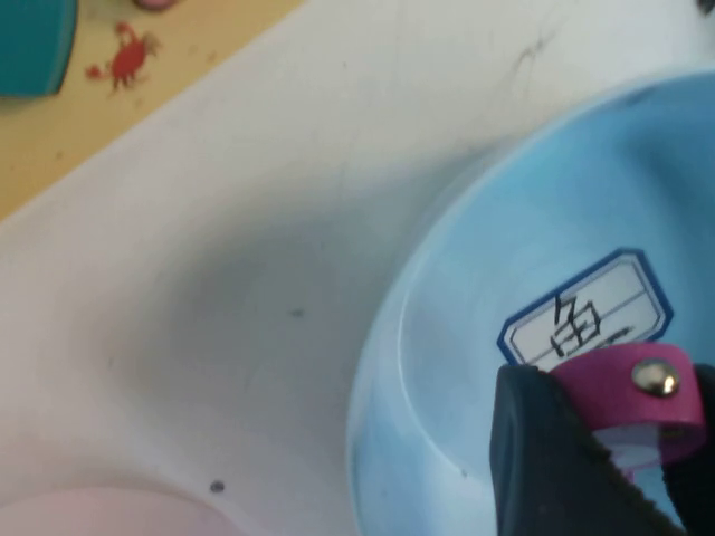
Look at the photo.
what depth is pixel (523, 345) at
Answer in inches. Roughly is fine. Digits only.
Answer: 6
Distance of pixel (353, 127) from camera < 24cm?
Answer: Yes.
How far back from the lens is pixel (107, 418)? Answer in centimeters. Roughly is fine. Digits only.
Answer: 15
